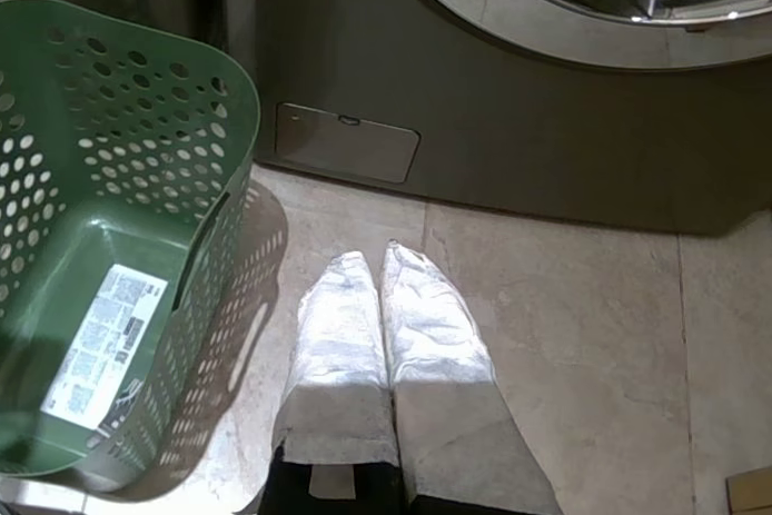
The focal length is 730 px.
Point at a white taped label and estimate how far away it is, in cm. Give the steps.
Pixel: (83, 389)
Opposite edges: (68, 420), (142, 272)
Size in pixels = sqrt((142 - 68)**2 + (420 - 272)**2) = 165 px
Actual size ~ 19.2 cm
Distance from the camera = focal length * actual size / size in pixels = 730 * 19.2 / 165 = 84.9 cm
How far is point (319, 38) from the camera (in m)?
0.70
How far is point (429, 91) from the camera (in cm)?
74.5
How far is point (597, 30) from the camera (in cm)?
60.7
